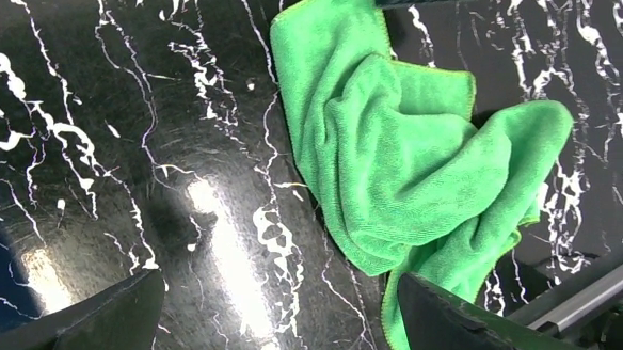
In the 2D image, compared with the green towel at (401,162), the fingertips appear lower.
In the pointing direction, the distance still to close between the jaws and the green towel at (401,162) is 15.8 cm.
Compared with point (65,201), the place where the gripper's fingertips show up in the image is lower.
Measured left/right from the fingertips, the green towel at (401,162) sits 8.8 cm right.
